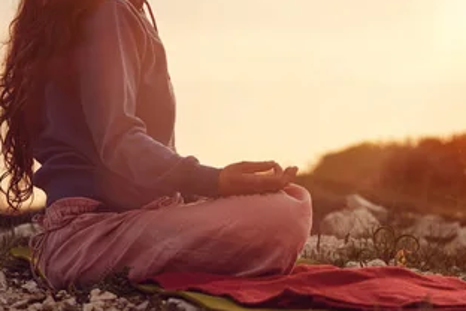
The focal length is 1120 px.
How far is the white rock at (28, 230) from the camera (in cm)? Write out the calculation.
Endpoints: (13, 229), (38, 229)
Real size ≈ 24.2 cm
Size in pixels = 38 − 13 = 25 px
Distance = focal length × real size ÷ size in pixels = 1120 × 24.2 ÷ 25 = 1084.2 cm
